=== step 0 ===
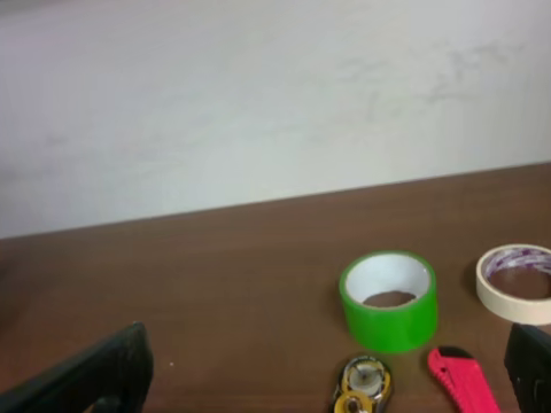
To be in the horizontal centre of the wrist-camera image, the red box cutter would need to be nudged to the left.
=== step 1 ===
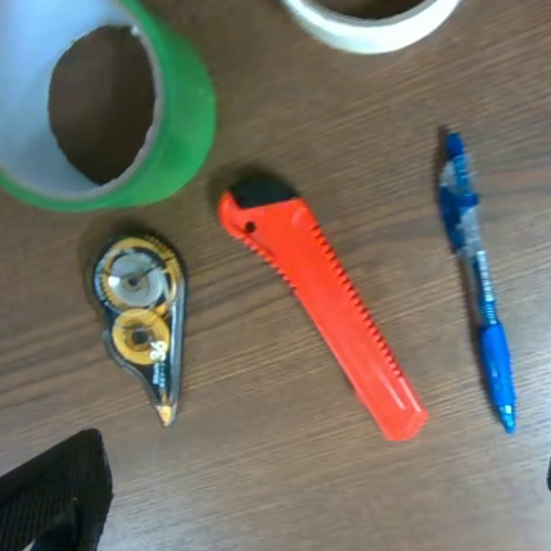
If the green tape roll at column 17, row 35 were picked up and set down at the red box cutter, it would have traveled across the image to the right.
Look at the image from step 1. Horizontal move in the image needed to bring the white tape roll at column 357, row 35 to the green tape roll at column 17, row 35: left.
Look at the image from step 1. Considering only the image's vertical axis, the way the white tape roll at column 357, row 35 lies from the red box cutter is up.
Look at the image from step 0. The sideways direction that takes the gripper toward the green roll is right.
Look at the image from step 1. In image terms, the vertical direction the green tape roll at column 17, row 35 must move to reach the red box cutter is down.
